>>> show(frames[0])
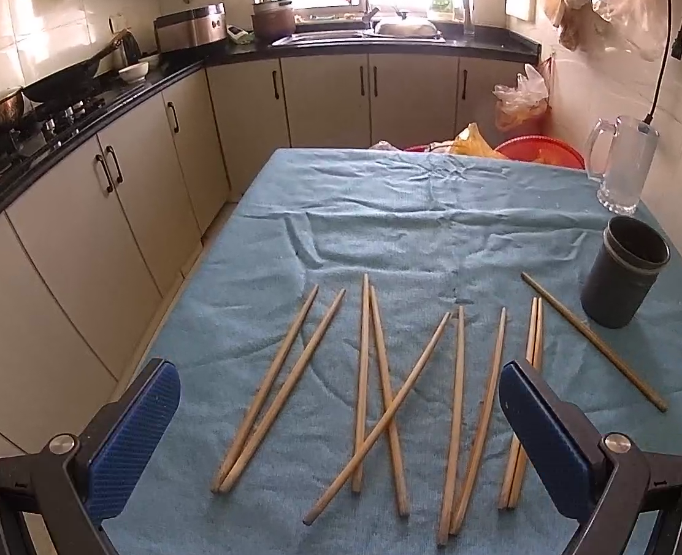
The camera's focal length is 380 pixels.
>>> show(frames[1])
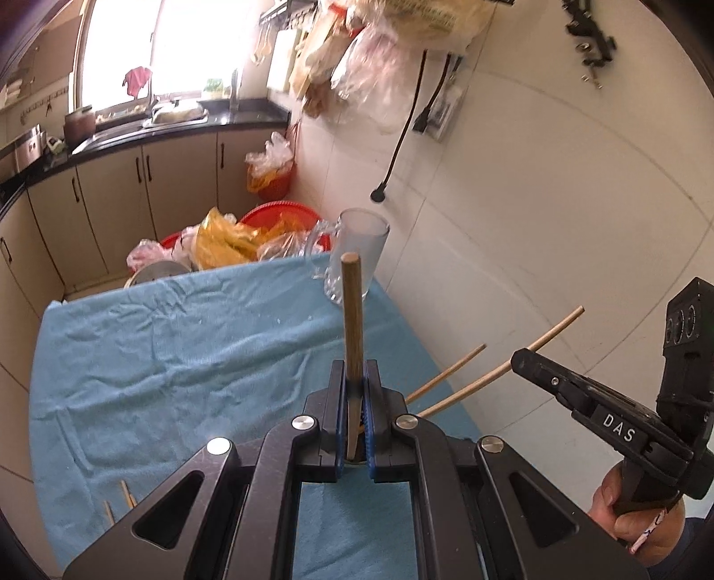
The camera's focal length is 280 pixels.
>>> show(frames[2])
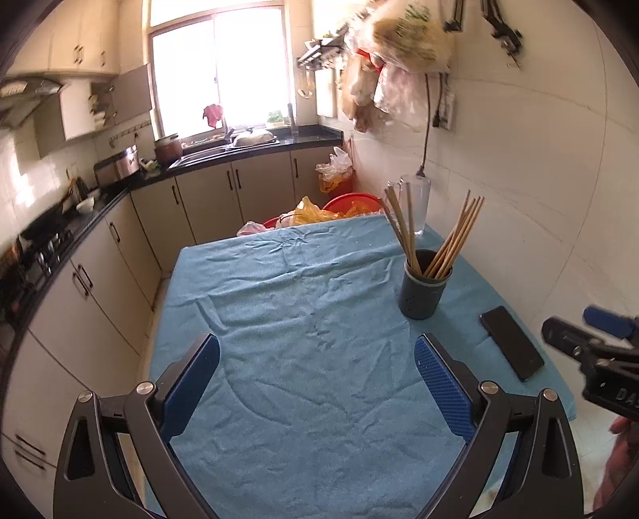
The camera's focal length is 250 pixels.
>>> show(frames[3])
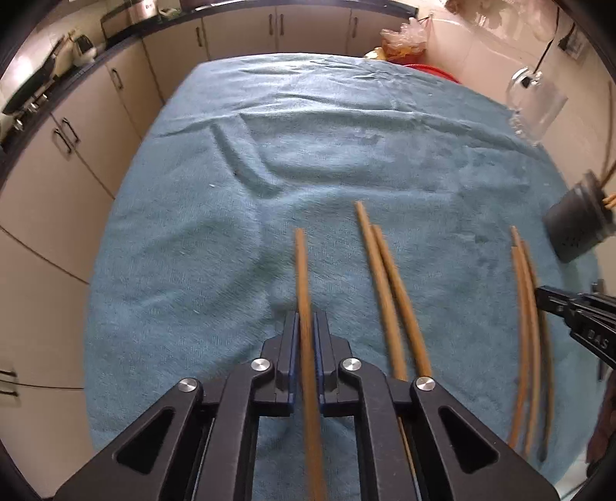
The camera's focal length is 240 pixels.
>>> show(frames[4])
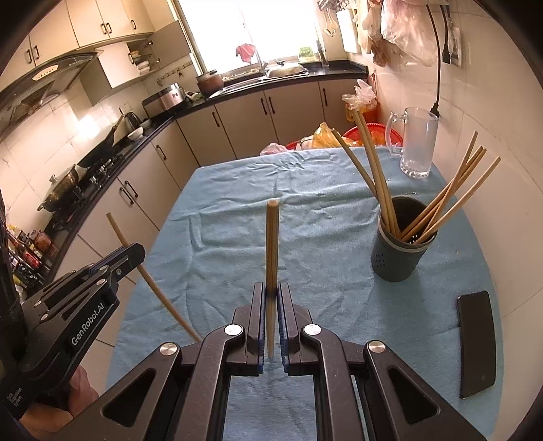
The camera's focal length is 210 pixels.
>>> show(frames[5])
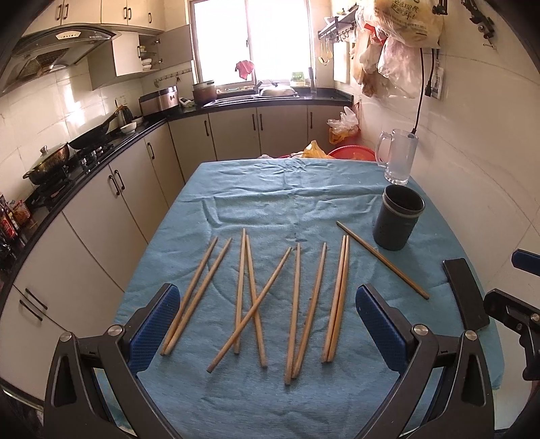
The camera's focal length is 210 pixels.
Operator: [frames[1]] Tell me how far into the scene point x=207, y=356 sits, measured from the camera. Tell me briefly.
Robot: About 34.7 cm.
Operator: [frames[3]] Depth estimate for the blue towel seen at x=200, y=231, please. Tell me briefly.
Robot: 14.7 cm, roughly.
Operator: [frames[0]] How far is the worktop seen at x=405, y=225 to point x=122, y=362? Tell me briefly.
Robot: About 107.5 cm.
